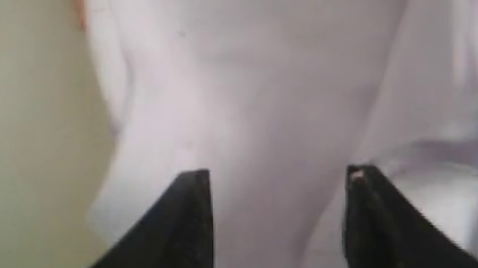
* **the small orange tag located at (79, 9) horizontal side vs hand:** left
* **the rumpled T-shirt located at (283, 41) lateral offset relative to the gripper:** right: 0.3 cm
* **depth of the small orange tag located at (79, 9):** 24.2 cm
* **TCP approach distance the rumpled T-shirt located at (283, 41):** 9.0 cm
